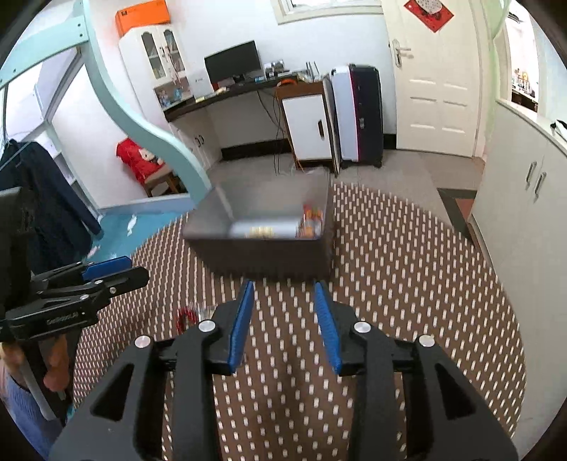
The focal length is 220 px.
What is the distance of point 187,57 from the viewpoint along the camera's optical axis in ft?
5.031

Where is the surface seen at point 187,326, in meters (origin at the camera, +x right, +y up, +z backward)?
(-0.103, -0.102, -0.206)

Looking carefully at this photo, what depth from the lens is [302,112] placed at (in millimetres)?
1282

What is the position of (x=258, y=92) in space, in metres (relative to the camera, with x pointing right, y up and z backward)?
(-0.241, 1.340, -1.797)

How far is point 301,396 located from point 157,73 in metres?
2.290

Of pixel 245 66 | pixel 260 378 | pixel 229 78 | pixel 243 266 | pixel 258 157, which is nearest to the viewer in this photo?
pixel 260 378

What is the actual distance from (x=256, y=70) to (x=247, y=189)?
1.885 metres

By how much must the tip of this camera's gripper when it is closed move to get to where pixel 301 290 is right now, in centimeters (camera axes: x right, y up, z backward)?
(1.7, -2.1, -8.2)

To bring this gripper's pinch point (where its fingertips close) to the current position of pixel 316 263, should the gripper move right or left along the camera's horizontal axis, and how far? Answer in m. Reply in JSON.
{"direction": "right", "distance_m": 0.028}

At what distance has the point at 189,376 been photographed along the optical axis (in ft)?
0.166

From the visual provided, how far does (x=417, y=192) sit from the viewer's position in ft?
4.230

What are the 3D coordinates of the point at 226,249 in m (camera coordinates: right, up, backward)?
(-0.053, -0.017, -0.204)

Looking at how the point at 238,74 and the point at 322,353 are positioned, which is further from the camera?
the point at 238,74

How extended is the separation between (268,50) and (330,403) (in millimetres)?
2181

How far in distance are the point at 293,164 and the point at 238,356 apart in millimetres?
1935

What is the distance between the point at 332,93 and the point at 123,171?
1.758 meters

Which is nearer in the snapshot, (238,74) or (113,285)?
(113,285)

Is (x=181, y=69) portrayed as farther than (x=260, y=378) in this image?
Yes

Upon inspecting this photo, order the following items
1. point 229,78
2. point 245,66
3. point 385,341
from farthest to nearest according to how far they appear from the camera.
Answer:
point 229,78 > point 245,66 > point 385,341

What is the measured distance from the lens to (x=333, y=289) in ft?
0.669

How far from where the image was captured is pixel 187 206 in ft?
2.798

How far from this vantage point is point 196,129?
1971 millimetres

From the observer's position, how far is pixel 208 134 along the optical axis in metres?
2.164

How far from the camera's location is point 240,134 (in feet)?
7.203

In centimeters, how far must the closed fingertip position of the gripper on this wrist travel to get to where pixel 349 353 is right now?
6.8

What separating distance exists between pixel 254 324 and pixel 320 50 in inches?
79.55

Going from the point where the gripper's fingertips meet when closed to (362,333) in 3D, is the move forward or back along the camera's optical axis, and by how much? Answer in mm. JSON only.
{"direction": "back", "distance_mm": 58}
